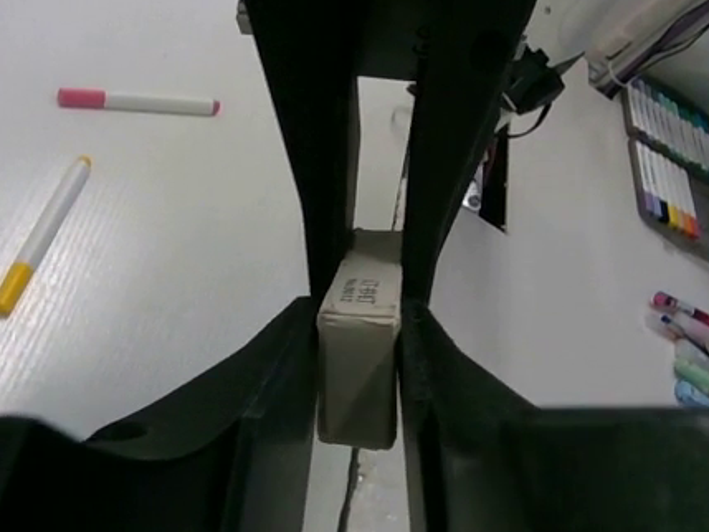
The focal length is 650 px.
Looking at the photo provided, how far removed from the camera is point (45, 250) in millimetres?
418

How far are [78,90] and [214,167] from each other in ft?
0.366

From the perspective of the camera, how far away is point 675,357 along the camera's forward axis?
0.719m

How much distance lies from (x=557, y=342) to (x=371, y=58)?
0.512 m

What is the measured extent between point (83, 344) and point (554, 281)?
0.458 m

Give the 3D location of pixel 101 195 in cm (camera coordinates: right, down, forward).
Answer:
(-17.6, -4.9, 45.6)

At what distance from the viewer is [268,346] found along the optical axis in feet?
0.368

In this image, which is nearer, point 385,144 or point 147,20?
point 147,20

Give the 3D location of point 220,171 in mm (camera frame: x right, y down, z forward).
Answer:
(-106, -76, 516)

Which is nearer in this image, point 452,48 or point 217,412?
point 217,412

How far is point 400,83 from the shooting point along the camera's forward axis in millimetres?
684

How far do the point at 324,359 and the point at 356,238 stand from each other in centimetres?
4.3

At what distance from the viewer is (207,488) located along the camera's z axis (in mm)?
65

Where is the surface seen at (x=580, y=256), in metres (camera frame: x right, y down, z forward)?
(0.252, -0.010, 0.710)

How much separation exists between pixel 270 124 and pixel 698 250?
61.8 cm

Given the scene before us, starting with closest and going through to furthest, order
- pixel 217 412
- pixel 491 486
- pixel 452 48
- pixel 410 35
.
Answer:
pixel 491 486 → pixel 217 412 → pixel 452 48 → pixel 410 35

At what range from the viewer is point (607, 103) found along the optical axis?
0.909 metres

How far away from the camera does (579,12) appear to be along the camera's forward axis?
0.495 m

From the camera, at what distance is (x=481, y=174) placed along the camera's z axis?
684 mm

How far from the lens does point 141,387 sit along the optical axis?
1.362 feet

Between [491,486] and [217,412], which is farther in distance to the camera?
[217,412]

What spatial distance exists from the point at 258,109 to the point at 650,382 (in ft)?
1.602

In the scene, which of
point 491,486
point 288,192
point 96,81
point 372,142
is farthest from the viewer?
point 372,142
